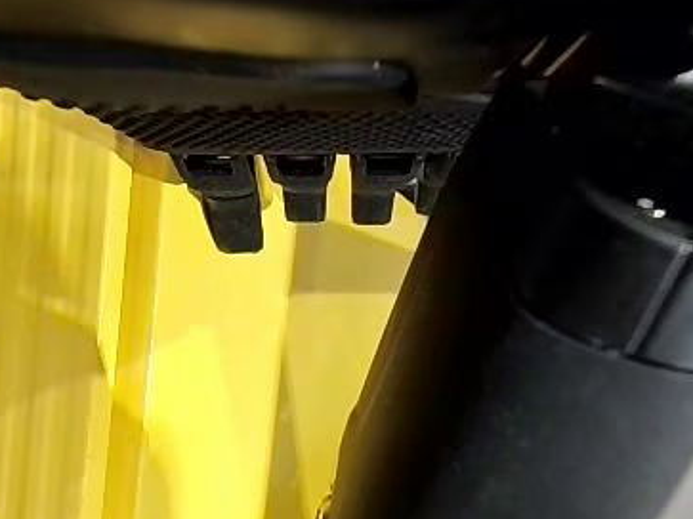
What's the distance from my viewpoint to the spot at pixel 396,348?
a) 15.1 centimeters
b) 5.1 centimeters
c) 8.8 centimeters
c
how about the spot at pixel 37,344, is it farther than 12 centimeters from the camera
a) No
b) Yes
b
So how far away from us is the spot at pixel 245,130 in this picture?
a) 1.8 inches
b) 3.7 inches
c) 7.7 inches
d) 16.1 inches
b
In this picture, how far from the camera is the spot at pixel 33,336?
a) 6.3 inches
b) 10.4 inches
a
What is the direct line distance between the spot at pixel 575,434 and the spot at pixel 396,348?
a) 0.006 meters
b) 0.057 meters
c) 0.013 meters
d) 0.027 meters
d
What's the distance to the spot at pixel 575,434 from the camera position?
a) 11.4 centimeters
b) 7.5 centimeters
b
